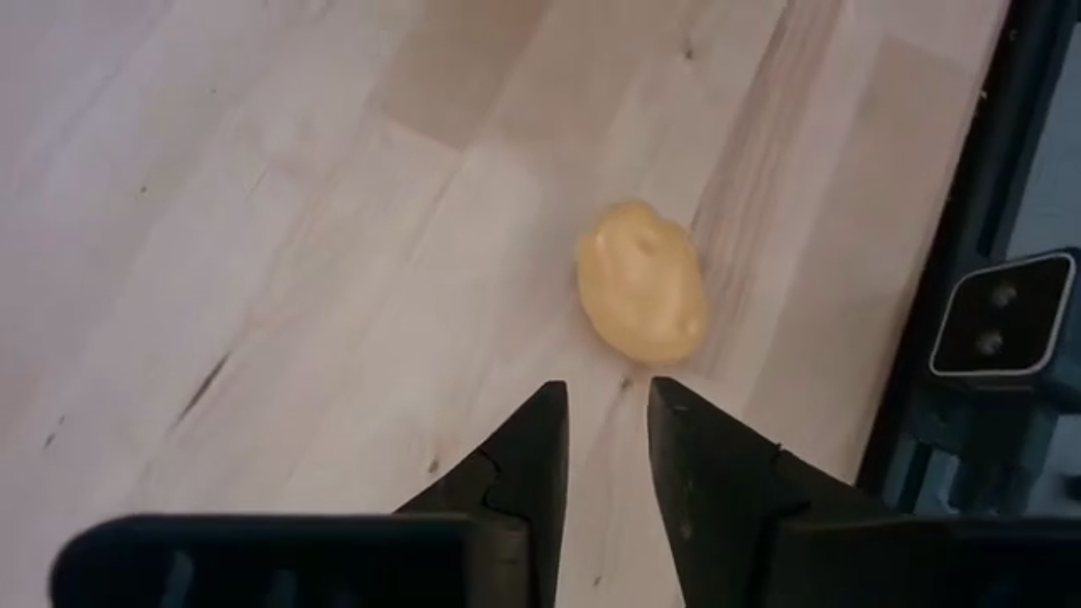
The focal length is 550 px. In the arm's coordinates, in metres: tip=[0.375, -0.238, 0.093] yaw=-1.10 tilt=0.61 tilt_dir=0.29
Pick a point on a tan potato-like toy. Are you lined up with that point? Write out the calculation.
Tan potato-like toy: at (642, 282)
Spot straight below the gripper: (542, 424)
Error right in the picture ≈ 0.028 m
Error up in the picture ≈ 0.045 m
Picture right, in the arm's axes = (cos(yaw), sin(yaw)) = (cos(-1.10), sin(-1.10)) = (0.454, -0.891)
Picture up, in the arm's axes = (-sin(yaw), cos(yaw)) = (0.891, 0.454)
Move = error right × picture right + error up × picture up = 0.028 × (0.454, -0.891) + 0.045 × (0.891, 0.454) = (0.053, -0.005) m
New position = tip + move = (0.375, -0.238) + (0.053, -0.005) = (0.428, -0.243) m
Length of the move = √(0.053² + (-0.005)²) = 0.053 m
Lined up (within 0.02 m)? 0.053 ≥ 0.02, so no
